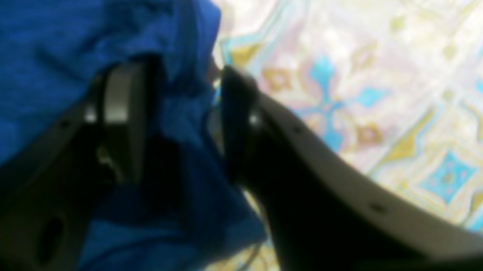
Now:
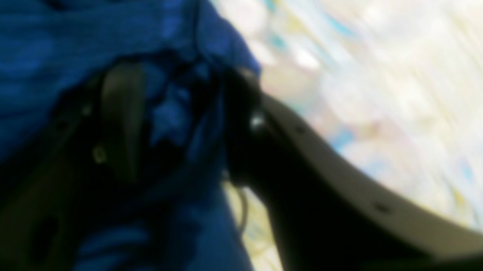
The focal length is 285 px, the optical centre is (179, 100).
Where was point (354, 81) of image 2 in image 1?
[323, 1]
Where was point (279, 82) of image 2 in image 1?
[244, 14]
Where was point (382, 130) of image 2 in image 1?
[373, 52]
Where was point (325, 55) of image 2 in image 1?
out of view
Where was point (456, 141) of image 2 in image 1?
[470, 54]
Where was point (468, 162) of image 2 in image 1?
out of view
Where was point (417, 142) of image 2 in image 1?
[420, 61]
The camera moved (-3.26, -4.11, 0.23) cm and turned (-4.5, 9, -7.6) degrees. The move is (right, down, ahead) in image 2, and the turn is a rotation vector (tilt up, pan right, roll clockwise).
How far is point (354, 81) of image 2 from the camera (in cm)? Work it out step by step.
In image 1: (323, 1)
Lens distortion: small
Corrected for the turn = (323, 1) rotated by (4.5, -9, 7.6) degrees = (286, -1)
Shift in y = -1 - 81 = -82 px
Pixels from centre = -1 - 100 = -101 px
Depth = (focal length * move down - pixels from centre * move ahead) / shift = (285 * (-4.11) - (-101) * 0.23) / (-82) = (-1171.35 - (-23.23)) / (-82) = -1148.12 / (-82) = 14.0 cm
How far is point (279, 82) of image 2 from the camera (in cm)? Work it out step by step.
In image 1: (244, 14)
Lens distortion: small
Corrected for the turn = (244, 14) rotated by (4.5, -9, 7.6) degrees = (212, -2)
Shift in y = -2 - 82 = -84 px
Pixels from centre = -2 - 100 = -102 px
Depth = (focal length * move down - pixels from centre * move ahead) / shift = (285 * (-4.11) - (-102) * 0.23) / (-84) = (-1171.35 - (-23.46)) / (-84) = -1147.89 / (-84) = 13.7 cm
